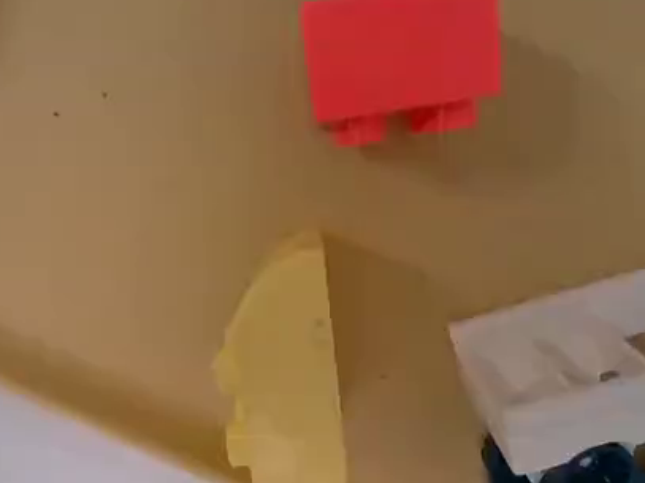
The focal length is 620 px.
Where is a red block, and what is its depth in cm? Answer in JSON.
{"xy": [403, 54], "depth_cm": 10.6}
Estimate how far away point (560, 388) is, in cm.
11.8
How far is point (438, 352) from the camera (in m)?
0.153
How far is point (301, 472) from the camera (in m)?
0.130
